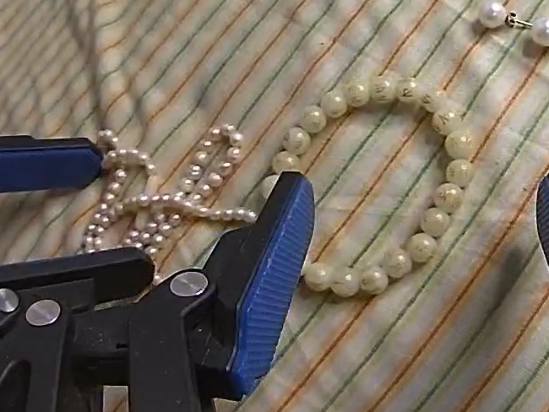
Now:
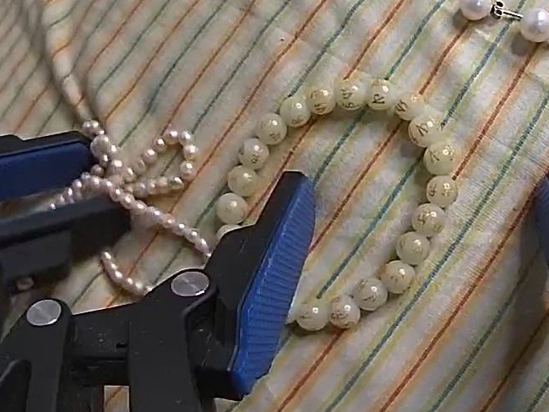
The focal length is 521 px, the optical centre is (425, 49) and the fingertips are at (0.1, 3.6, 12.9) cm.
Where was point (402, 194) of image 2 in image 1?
[426, 176]
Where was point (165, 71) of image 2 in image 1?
[214, 69]
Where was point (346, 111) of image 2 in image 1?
[379, 104]
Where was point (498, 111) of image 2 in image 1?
[511, 104]
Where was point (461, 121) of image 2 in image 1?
[478, 113]
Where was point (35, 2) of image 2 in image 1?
[88, 7]
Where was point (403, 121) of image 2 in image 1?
[428, 113]
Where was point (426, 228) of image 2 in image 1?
[446, 204]
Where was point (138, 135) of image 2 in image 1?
[187, 126]
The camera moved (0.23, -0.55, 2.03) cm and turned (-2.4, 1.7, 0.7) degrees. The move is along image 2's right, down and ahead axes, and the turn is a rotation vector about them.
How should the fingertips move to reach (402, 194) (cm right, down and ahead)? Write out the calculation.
Same point in image 1: (426, 176)
Lens distortion: small
Without the rotation = (426, 176) rotated by (2.4, -1.7, -0.7) degrees = (412, 153)
Parallax in y = 153 - 194 = -41 px
Pixels from centre = 153 - 49 = 104 px
Depth = (focal length · move down - pixels from centre · move ahead) / parallax = (521 · (-0.55) - 104 · 2.03) / (-41) = (-286.55 - 211.12) / (-41) = -497.67 / (-41) = 12.1 cm
Right of the camera = (x - centre x) · depth / focal length = (402 - 425) · 12.1 / 521 = -0.5 cm
Down from the camera = (y - centre y) · depth / focal length = (194 - 49) · 12.1 / 521 = 3.4 cm
Offset = (right, down, depth) - fingertips = (-0.5, 3.4, 12.1) - (0.1, 3.6, 12.9) = (-0.6, -0.2, -0.8) cm
Would the fingertips close on that exact spot? yes
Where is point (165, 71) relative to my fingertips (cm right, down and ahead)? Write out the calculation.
Same point in image 1: (214, 69)
Lens distortion: too large to triangulate
Estimated depth ≈ 13.8 cm
Right of the camera ≈ -7.6 cm
Down from the camera ≈ 0.6 cm
Offset = (right, down, depth) - fingertips = (-7.6, 0.6, 13.8) - (0.1, 3.6, 12.9) = (-7.7, -3.0, 0.9) cm
Would the fingertips close on that exact spot? no
